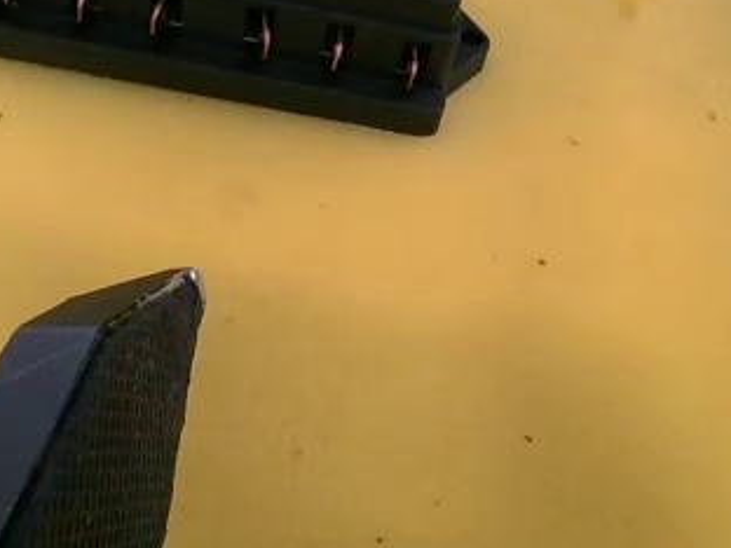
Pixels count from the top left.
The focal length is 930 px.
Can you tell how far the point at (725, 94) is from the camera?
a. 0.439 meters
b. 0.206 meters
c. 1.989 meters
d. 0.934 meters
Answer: b
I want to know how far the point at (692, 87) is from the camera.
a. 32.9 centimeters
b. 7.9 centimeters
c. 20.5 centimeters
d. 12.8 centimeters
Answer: c
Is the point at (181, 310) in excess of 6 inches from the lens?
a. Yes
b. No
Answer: b
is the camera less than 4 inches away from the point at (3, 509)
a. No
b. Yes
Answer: b
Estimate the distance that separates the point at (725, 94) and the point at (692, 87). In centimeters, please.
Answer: 0.8 centimeters
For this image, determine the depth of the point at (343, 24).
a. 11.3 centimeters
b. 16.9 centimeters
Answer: b
